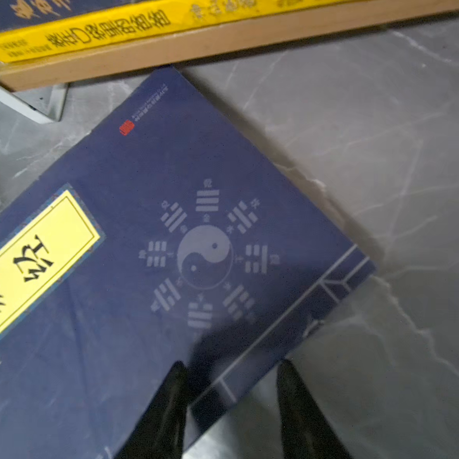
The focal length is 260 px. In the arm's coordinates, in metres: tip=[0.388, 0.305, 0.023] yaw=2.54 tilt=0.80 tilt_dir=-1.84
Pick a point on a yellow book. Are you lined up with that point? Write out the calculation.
Yellow book: pixel (151, 18)
Where the gripper would land, going straight down: (226, 374)
Offset right in the image ≈ -0.015 m
Offset up in the image ≈ 0.118 m
Image right, in the arm's axes = (cos(yaw), sin(yaw)) = (cos(2.54), sin(2.54)) = (-0.824, 0.566)
Image up, in the arm's axes = (-sin(yaw), cos(yaw)) = (-0.566, -0.824)
Move = offset right · image right + offset up · image up = -0.015 · (-0.824, 0.566) + 0.118 · (-0.566, -0.824) = (-0.054, -0.106) m
Goal = tip + move = (0.388, 0.305) + (-0.054, -0.106) = (0.334, 0.199) m
Length of the move = √((-0.054)² + (-0.106)²) = 0.119 m
Lined up (within 0.02 m)? 0.119 ≥ 0.02, so no
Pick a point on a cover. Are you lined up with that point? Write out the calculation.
Cover: pixel (162, 254)
Where the gripper would land, going straight down: (226, 374)
Offset right in the image ≈ -0.027 m
Offset up in the image ≈ 0.042 m
Image right, in the arm's axes = (cos(yaw), sin(yaw)) = (cos(2.54), sin(2.54)) = (-0.824, 0.566)
Image up, in the arm's axes = (-sin(yaw), cos(yaw)) = (-0.566, -0.824)
Move = offset right · image right + offset up · image up = -0.027 · (-0.824, 0.566) + 0.042 · (-0.566, -0.824) = (-0.002, -0.050) m
Goal = tip + move = (0.388, 0.305) + (-0.002, -0.050) = (0.386, 0.255) m
Length of the move = √((-0.002)² + (-0.050)²) = 0.050 m
Lined up (within 0.02 m)? 0.050 ≥ 0.02, so no
